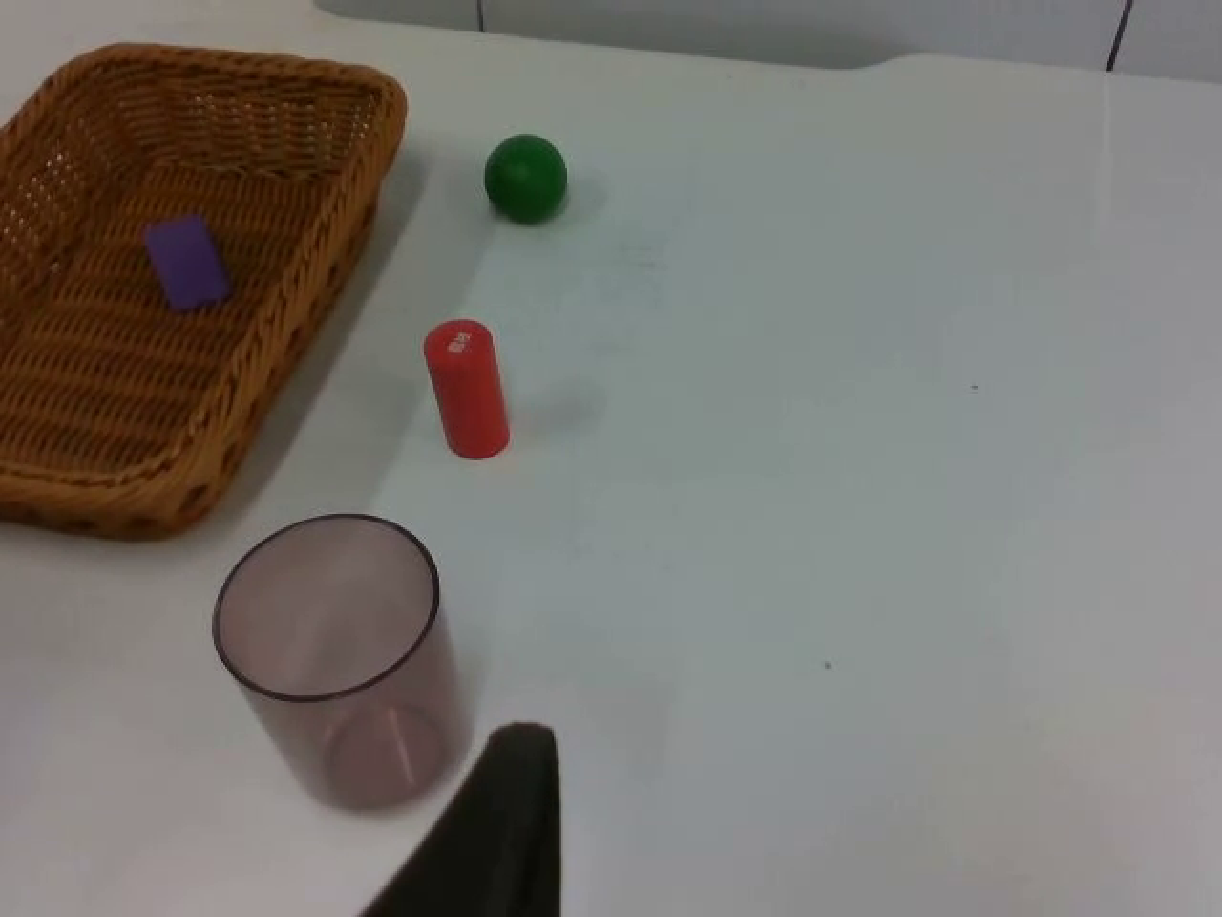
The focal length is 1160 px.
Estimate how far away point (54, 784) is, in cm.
42.5
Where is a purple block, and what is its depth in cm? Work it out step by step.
Position in the image: (184, 256)
Edges: (169, 220), (203, 305)
Span in the image = sqrt((203 - 169)**2 + (305 - 220)**2) = 92 px
True span ~ 4.3 cm
Distance from the camera = focal length * true span / span in the image = 1160 * 4.3 / 92 = 54.2 cm
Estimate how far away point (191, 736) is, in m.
0.436
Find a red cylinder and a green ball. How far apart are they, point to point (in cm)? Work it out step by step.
Red cylinder: pixel (461, 354), depth ~ 47.7 cm
Green ball: pixel (524, 172), depth ~ 60.6 cm
Gap across the image ~ 11.0 cm
Depth gap = 60.6 - 47.7 = 12.9 cm
Distance = sqrt(gap across the image**2 + depth gap**2) = sqrt(11.0**2 + 12.9**2) = 17.0 cm
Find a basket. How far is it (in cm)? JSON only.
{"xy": [134, 402], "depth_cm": 54.4}
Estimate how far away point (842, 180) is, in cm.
64.9
